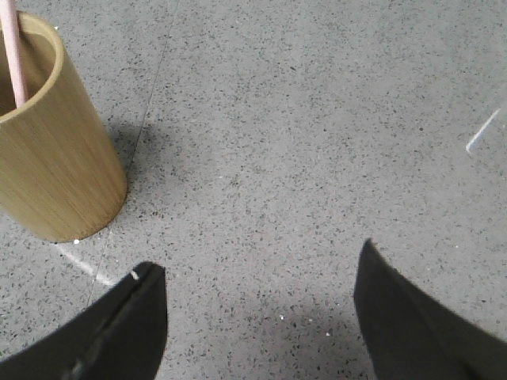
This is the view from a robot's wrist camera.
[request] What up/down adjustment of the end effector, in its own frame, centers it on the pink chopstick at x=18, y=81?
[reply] up by 4.6 centimeters
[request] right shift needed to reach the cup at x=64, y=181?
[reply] no
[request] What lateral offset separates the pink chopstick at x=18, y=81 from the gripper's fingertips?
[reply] left by 13.3 centimeters
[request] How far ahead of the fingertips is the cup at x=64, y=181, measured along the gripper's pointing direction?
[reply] 10.8 centimeters
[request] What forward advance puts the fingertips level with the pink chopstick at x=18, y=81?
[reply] 12.5 centimeters
